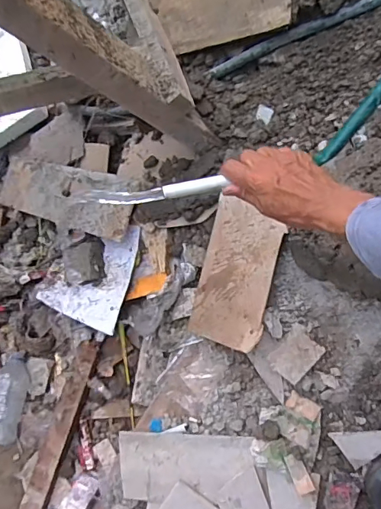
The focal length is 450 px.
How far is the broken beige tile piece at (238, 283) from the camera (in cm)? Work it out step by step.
Endpoints: (254, 208), (220, 344)
Real size ≈ 26.8 cm
Apparent size = √((254 − 220)² + (344 − 208)²) = 140 px
Depth = focal length × real size / apparent size = 450 × 26.8 / 140 = 86.1 cm
